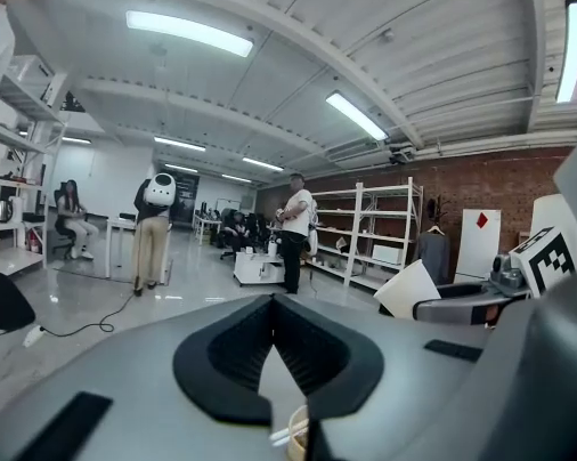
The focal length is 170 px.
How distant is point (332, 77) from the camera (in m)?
1.636

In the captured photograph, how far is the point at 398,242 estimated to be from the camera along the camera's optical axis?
120.91 inches

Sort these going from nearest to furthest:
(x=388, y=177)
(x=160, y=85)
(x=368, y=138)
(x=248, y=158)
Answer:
(x=160, y=85) < (x=368, y=138) < (x=388, y=177) < (x=248, y=158)

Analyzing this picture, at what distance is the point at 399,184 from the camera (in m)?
3.134

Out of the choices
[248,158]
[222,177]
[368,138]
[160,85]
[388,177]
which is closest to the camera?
[160,85]

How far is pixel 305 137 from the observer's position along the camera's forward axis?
3.372 m

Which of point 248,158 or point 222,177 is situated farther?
point 222,177

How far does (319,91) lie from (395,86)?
1009 mm

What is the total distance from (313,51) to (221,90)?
5.202 feet

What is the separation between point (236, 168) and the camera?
16.415 ft

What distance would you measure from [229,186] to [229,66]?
13.116 ft

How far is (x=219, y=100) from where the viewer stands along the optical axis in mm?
2239

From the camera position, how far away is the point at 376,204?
3528mm

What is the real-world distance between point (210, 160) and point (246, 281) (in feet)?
12.846

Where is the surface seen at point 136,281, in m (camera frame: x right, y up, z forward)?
(-1.624, -0.604, 1.445)

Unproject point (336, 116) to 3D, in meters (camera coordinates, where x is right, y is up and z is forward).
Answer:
(0.854, 1.871, 2.491)

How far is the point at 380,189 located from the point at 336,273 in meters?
1.843

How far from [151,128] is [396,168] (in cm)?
576.8

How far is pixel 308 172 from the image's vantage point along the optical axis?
18.214 feet

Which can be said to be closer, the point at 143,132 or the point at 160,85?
the point at 160,85

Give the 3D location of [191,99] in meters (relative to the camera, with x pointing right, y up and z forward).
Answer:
(-1.583, 2.146, 2.086)

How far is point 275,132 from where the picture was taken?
119.50 inches
